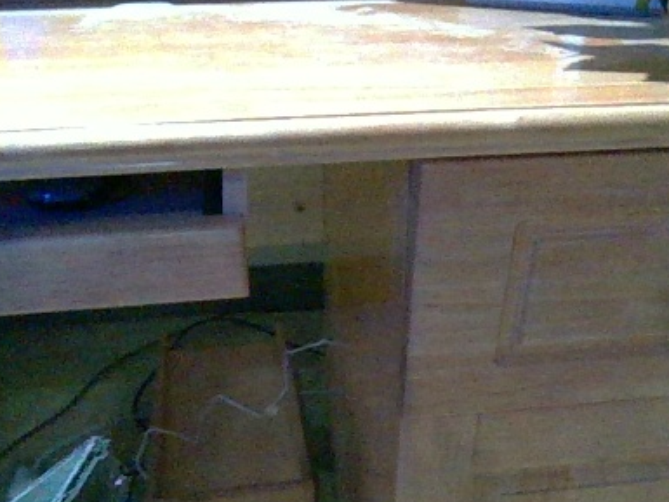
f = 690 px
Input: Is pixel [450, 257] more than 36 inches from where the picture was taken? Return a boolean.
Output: false
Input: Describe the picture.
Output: A wooden desk with a panelled front on the right, an open drawer or pull-out tray on the left, and loose cables in the shadowy space underneath.
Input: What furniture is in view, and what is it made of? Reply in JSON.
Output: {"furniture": "desk", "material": "wood or wood-look"}
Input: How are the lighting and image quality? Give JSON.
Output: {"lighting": "bright on the desktop, dim underneath", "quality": "grainy and soft"}
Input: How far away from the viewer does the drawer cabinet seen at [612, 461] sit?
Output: 21.4 inches
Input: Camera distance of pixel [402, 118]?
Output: 15.2 inches
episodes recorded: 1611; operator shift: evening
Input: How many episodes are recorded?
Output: 1611 episodes
